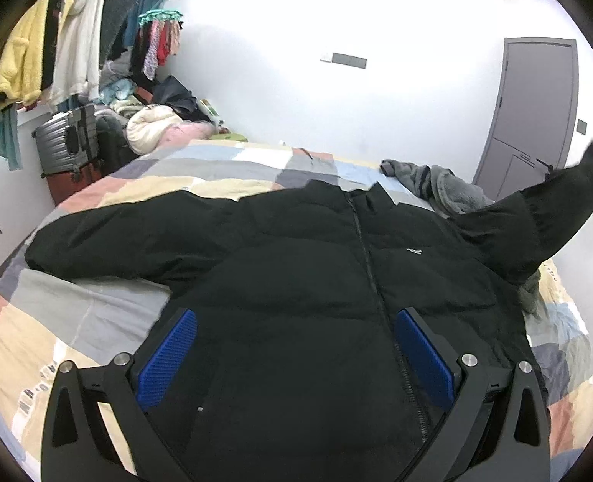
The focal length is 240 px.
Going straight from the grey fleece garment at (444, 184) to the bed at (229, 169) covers 664 mm.
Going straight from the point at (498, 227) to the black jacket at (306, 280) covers 442 mm.
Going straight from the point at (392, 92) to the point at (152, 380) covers 1926 mm.
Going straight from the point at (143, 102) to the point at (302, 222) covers 1743 mm.
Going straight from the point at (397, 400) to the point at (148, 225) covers 393 mm.
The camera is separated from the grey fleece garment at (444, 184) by 614 mm.
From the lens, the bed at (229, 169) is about 671 mm away.
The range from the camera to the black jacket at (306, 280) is 313 mm.
